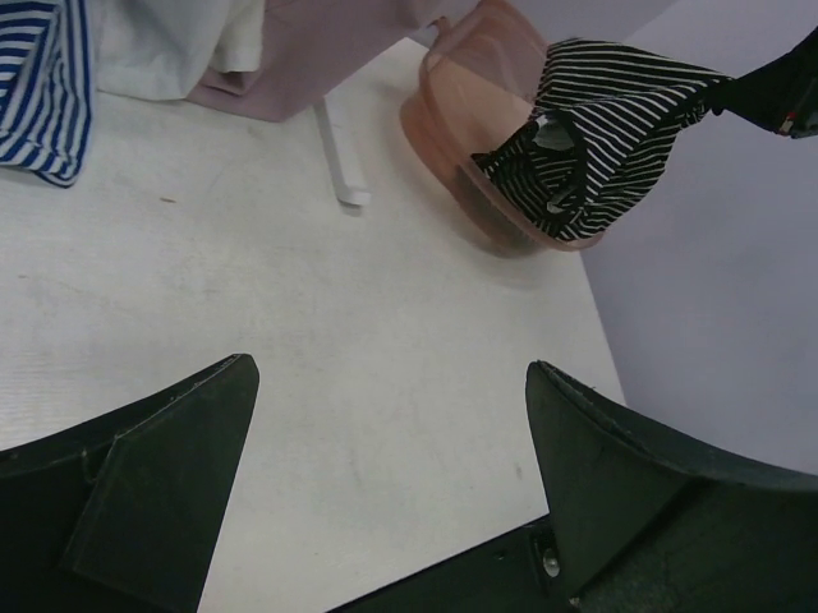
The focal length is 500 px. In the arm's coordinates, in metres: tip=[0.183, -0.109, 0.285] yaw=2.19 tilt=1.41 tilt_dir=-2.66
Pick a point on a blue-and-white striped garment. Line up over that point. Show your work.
Blue-and-white striped garment: at (46, 88)
Going straight down, the gripper lands at: (130, 473)
Offset right in the image ≈ -0.126 m
Offset up in the image ≈ 0.247 m
Image right, in the arm's axes = (cos(yaw), sin(yaw)) = (cos(2.19), sin(2.19)) = (-0.580, 0.814)
Image up, in the arm's axes = (-sin(yaw), cos(yaw)) = (-0.814, -0.580)
Move = offset right · image right + offset up · image up = -0.126 · (-0.580, 0.814) + 0.247 · (-0.814, -0.580) = (-0.128, -0.246) m
Target = tip + move = (0.183, -0.109) + (-0.128, -0.246) = (0.055, -0.355) m
Distance to move = √((-0.128)² + (-0.246)²) = 0.277 m
Lined up already (within 0.02 m)? 0.277 ≥ 0.02, so no
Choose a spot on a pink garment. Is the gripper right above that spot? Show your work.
Pink garment: at (320, 41)
Going straight down, the gripper lands at: (130, 473)
Offset right in the image ≈ 0.032 m
Offset up in the image ≈ 0.347 m
Image right, in the arm's axes = (cos(yaw), sin(yaw)) = (cos(2.19), sin(2.19)) = (-0.580, 0.814)
Image up, in the arm's axes = (-sin(yaw), cos(yaw)) = (-0.814, -0.580)
Move = offset right · image right + offset up · image up = 0.032 · (-0.580, 0.814) + 0.347 · (-0.814, -0.580) = (-0.301, -0.175) m
Target = tip + move = (0.183, -0.109) + (-0.301, -0.175) = (-0.118, -0.284) m
Distance to move = √((-0.301)² + (-0.175)²) = 0.348 m
Lined up (within 0.02 m)? 0.348 ≥ 0.02, so no
